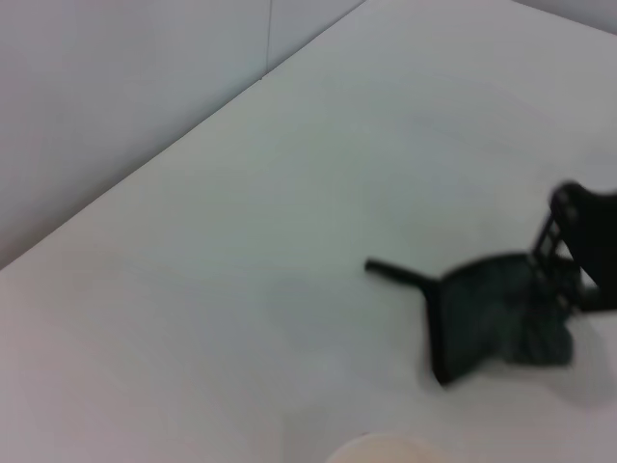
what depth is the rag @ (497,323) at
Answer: 39 centimeters
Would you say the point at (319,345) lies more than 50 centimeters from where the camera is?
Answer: nope
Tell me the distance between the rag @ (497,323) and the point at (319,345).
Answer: 12 centimeters
